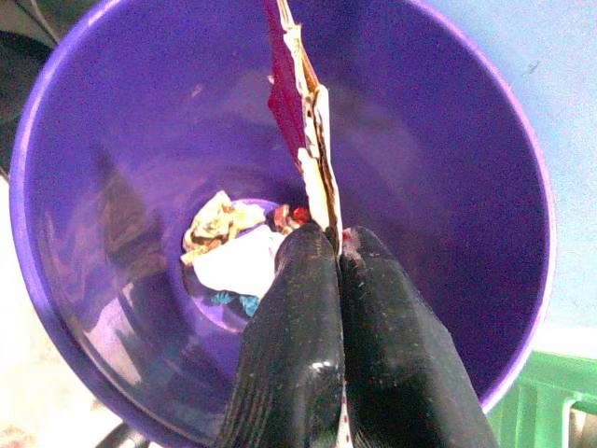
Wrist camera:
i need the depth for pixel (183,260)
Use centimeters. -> around 40.9 centimeters
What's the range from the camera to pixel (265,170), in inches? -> around 17.1 inches
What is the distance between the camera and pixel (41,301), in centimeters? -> around 14.7 centimeters
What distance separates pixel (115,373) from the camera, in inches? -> around 6.2 inches
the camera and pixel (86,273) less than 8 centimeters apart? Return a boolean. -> false
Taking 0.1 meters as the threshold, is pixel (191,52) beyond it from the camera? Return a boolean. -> true
